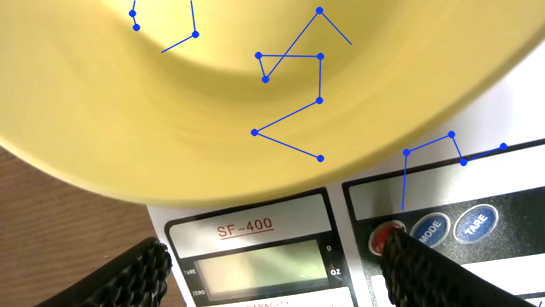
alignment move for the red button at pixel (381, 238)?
40 mm right, then 1 mm up
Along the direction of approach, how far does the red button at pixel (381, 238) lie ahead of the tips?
6 mm
